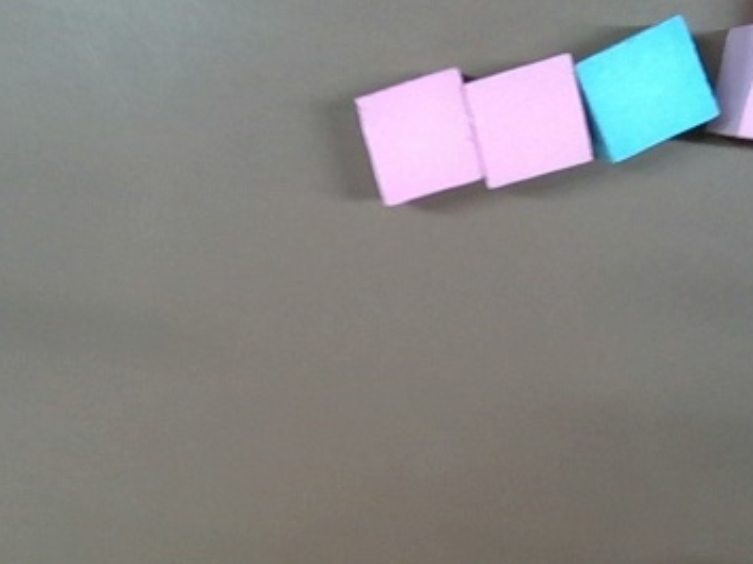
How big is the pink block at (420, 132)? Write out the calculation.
Physical size ≈ 6.1 cm
Edges: (406, 83), (437, 189)
Apparent size = √((437 − 406)² + (189 − 83)²) = 110 px
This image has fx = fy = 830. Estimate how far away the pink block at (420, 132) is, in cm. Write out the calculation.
Depth = focal length × physical size ÷ apparent size = 830 × 6.1 ÷ 110 = 46.0 cm
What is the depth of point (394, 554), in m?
0.615
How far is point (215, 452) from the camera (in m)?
0.603
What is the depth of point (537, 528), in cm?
59.9
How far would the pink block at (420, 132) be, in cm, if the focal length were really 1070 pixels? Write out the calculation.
Depth = focal length × physical size ÷ apparent size = 1070 × 6.1 ÷ 110 = 59.3 cm
